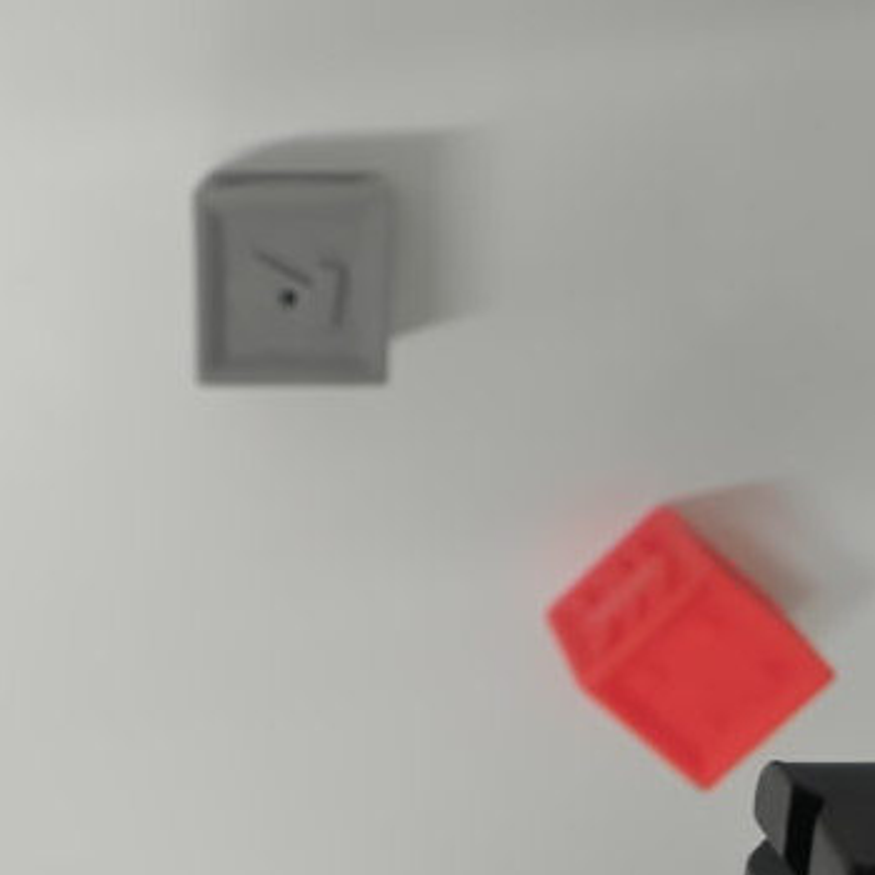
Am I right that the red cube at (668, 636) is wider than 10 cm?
no
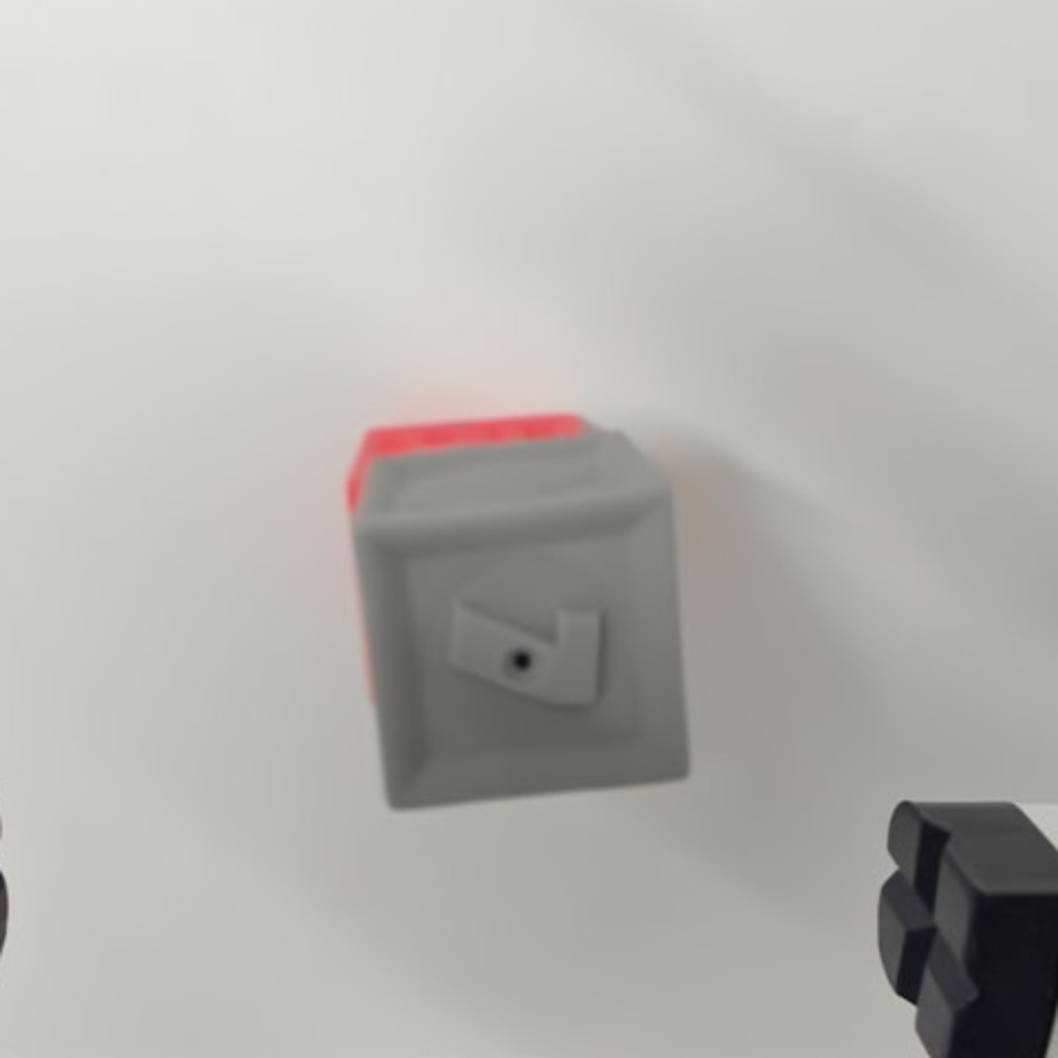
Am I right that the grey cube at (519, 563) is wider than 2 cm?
yes
